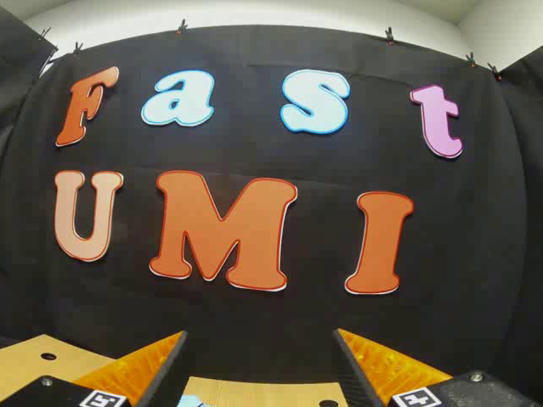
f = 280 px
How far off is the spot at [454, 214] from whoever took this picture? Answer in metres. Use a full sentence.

The z-distance from the camera to the spot at [454, 214] is 0.649 metres.

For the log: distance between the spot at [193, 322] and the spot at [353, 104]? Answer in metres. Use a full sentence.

The 3D distance between the spot at [193, 322] and the spot at [353, 104] comes to 0.784 metres.

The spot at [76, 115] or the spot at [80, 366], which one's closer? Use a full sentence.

Checking the spot at [80, 366] against the spot at [76, 115], the one with less depth is the spot at [80, 366].

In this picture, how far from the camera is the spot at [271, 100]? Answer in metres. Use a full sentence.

The camera sees the spot at [271, 100] at a depth of 0.687 metres.

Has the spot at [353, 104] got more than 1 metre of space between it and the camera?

No.

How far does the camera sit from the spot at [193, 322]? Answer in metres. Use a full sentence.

The spot at [193, 322] has a depth from the camera of 0.609 metres.

